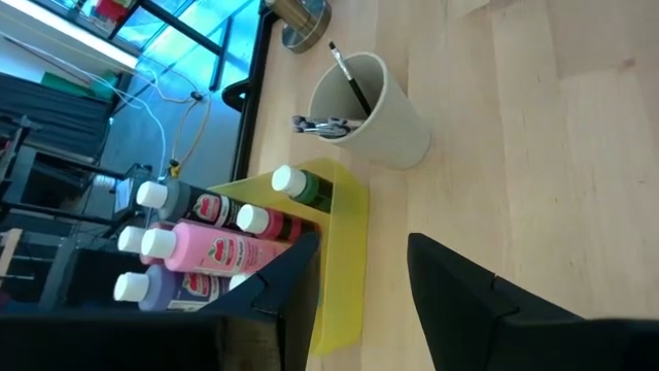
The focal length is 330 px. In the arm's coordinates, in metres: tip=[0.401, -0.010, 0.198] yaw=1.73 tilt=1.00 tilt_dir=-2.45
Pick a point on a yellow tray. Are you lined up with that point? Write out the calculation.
Yellow tray: pixel (345, 259)
Going straight down, the gripper lands at: (512, 306)
Gap right in the picture ≈ -0.127 m
Gap up in the picture ≈ 0.050 m
Picture right, in the arm's axes = (cos(yaw), sin(yaw)) = (cos(1.73), sin(1.73)) = (-0.159, 0.987)
Picture up, in the arm's axes = (-sin(yaw), cos(yaw)) = (-0.987, -0.159)
Move = gap right × picture right + gap up × picture up = -0.127 × (-0.159, 0.987) + 0.050 × (-0.987, -0.159) = (-0.029, -0.133) m
Target = tip + move = (0.401, -0.010) + (-0.029, -0.133) = (0.372, -0.143) m
Length of the move = √((-0.029)² + (-0.133)²) = 0.136 m
Lined up (within 0.02 m)? 0.136 ≥ 0.02, so no
